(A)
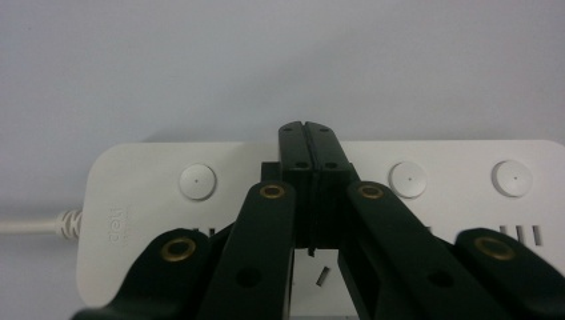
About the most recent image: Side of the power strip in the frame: left.
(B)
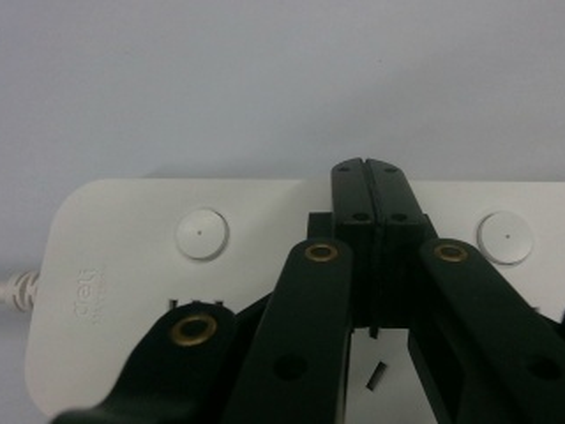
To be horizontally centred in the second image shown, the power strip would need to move right.
